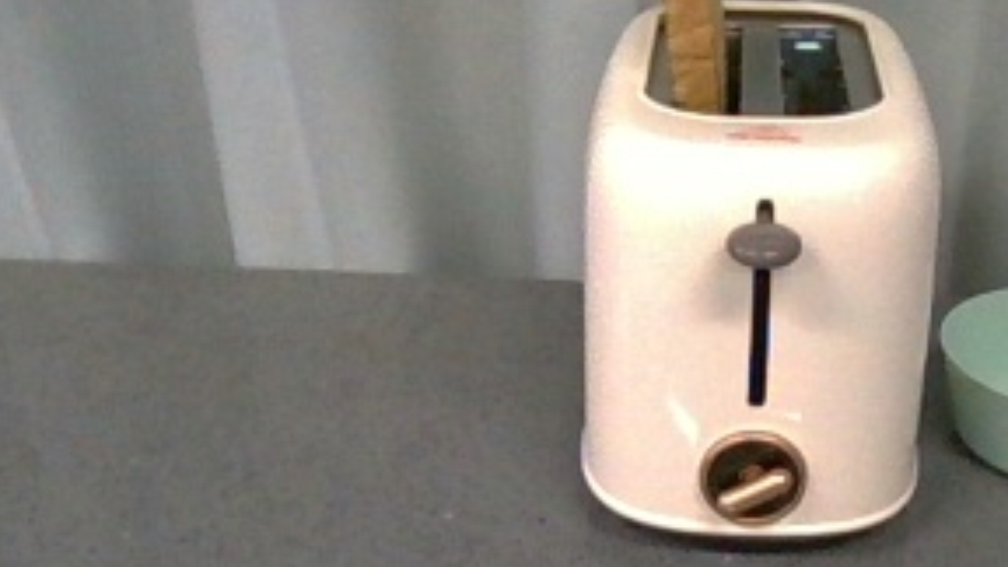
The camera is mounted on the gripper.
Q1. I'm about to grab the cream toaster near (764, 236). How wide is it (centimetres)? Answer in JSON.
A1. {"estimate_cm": 12.3}

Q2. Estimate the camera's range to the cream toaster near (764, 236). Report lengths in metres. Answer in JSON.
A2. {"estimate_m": 0.457}

